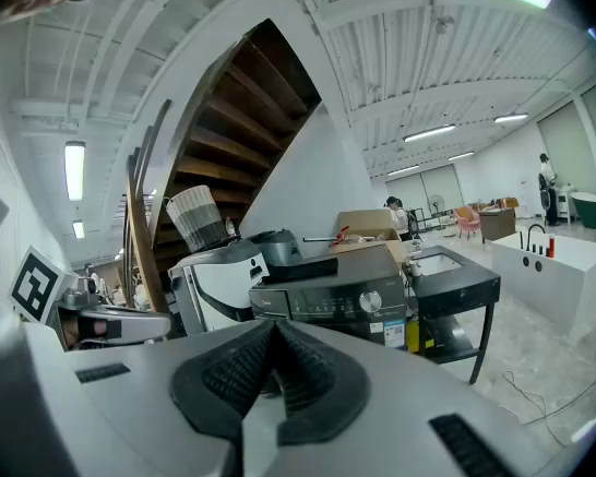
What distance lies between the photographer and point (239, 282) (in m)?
0.96

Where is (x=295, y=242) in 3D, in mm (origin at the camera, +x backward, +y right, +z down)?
(-1862, -30, 49)

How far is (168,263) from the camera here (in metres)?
1.71

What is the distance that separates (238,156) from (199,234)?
937 millimetres

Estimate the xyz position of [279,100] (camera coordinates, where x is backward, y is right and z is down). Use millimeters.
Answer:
(-1435, -158, -1449)

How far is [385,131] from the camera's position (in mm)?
2923

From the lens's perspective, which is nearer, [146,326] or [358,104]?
[146,326]

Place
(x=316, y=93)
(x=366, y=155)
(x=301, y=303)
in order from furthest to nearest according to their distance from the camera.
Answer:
(x=366, y=155) → (x=316, y=93) → (x=301, y=303)

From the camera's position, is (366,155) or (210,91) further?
(366,155)

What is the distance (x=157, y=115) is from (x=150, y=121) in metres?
0.16

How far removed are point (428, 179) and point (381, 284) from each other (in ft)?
20.44

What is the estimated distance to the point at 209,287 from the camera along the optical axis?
911 mm

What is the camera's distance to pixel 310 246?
206.6cm

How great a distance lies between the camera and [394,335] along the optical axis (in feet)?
1.50

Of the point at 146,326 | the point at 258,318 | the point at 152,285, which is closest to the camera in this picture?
the point at 146,326

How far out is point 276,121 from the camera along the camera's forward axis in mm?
1577

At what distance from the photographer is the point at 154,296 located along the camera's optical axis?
127.2 cm

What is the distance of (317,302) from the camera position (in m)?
0.55

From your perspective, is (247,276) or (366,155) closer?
(247,276)

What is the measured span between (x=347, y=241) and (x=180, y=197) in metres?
1.31

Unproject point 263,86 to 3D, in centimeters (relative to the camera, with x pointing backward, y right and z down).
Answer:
(-118.7, -28.4, -141.0)

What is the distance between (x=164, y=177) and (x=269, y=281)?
4.110ft

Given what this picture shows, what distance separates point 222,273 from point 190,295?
33.0 centimetres
